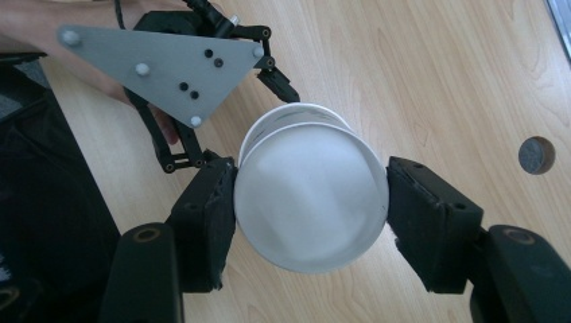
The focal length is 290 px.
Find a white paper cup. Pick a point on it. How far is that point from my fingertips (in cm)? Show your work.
Where the fingertips would meet: pixel (308, 178), depth ≈ 11.2 cm
White paper cup: pixel (311, 186), depth ≈ 9.3 cm
Forward = object depth - fingertip depth = 9.3 - 11.2 = -1.9 cm
Right of the fingertips ≈ 0.0 cm
Down from the fingertips ≈ 0.1 cm
Distance = √(forward² + right² + down²) = √((-1.9)² + 0.0² + 0.1²) = 1.9 cm
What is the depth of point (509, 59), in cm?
36.5
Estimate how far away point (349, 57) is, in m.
0.36
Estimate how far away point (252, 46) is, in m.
0.16
